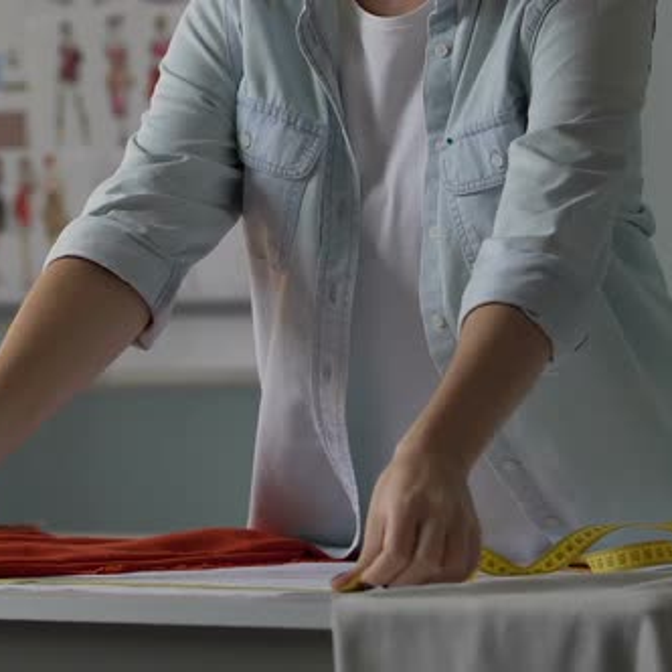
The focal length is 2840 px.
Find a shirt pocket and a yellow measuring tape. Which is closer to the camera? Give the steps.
Shirt pocket: pixel (276, 175), depth ≈ 262.3 cm
Yellow measuring tape: pixel (610, 555), depth ≈ 220.8 cm
Depths: 220.8 < 262.3
Closer to the camera: yellow measuring tape
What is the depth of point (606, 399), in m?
2.55
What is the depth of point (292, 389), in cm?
264.0
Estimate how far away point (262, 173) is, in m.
2.64
